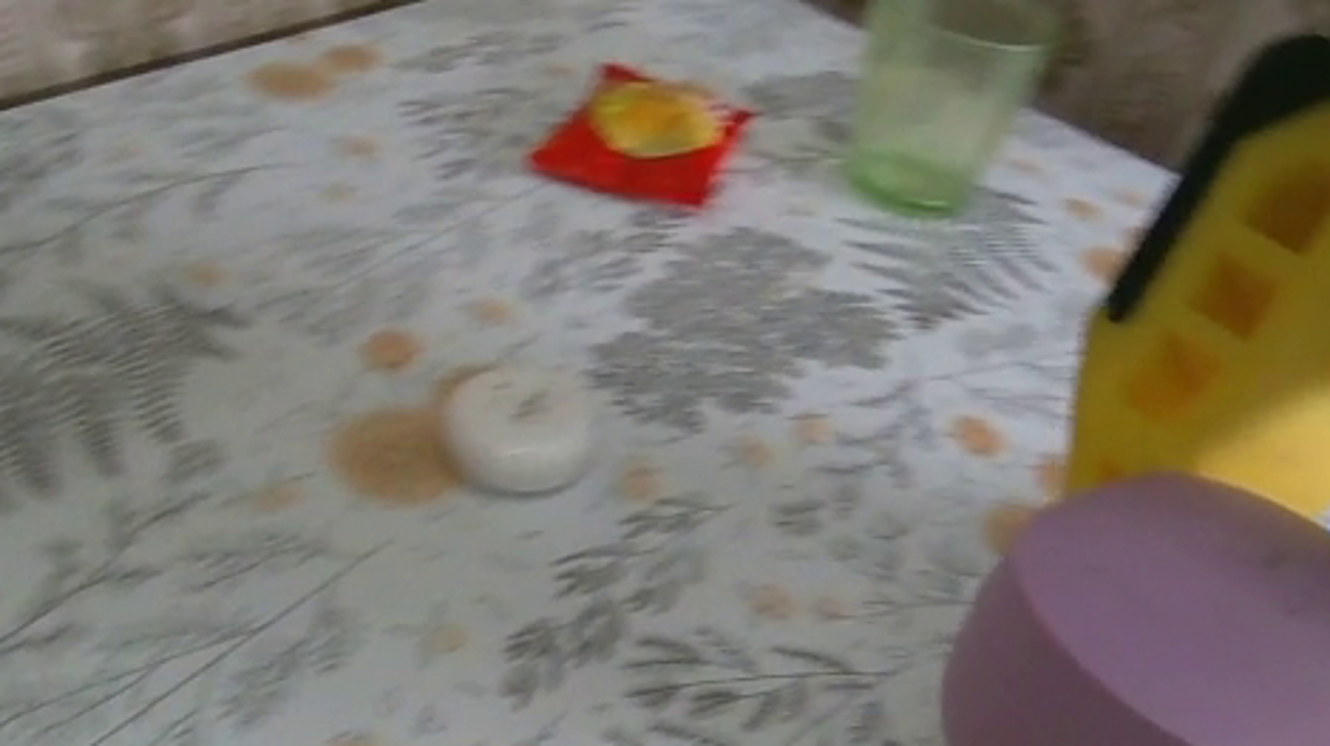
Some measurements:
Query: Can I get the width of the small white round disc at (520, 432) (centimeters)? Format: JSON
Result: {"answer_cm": 4.8}
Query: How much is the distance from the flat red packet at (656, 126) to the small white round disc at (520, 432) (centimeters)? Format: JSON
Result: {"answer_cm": 23.4}
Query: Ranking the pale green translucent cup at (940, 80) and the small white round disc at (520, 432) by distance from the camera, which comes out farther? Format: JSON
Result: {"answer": "pale green translucent cup"}
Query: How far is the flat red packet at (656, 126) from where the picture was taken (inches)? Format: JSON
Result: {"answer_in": 20.3}
